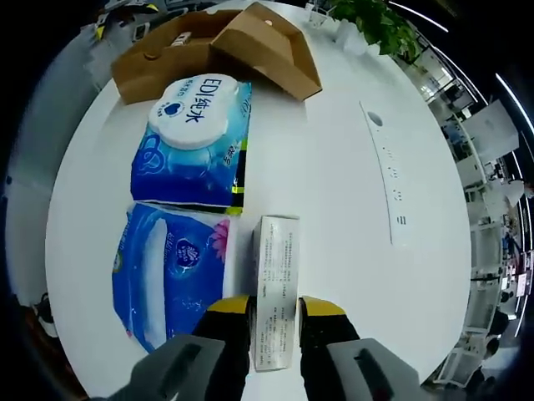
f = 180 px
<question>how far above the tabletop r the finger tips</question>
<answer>I'd estimate 46 mm.</answer>
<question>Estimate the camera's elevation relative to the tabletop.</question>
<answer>It's 175 mm up.</answer>
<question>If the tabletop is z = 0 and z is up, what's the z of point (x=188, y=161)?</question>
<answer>Its height is 60 mm.</answer>
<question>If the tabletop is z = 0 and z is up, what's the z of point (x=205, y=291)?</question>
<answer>Its height is 54 mm.</answer>
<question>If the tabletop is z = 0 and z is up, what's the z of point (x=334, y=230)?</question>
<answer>It's 0 mm up.</answer>
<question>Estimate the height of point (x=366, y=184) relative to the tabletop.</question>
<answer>Its height is 0 mm.</answer>
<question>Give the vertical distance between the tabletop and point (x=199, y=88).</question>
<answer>Its height is 67 mm.</answer>
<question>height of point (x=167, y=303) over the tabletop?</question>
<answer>It's 61 mm up.</answer>
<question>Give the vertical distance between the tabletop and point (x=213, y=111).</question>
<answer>Its height is 69 mm.</answer>
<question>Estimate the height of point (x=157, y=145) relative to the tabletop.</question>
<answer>Its height is 65 mm.</answer>
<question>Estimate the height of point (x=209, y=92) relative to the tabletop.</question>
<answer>Its height is 67 mm.</answer>
